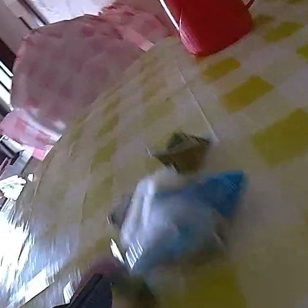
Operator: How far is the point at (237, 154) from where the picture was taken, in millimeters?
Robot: 258 millimeters
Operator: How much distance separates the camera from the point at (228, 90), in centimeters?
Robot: 36.0 centimeters
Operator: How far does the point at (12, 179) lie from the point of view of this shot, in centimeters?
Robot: 321.1 centimeters
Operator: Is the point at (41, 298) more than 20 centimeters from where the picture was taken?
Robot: yes
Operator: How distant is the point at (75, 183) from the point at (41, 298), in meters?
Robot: 0.204 meters
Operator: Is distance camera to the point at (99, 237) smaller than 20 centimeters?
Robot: no
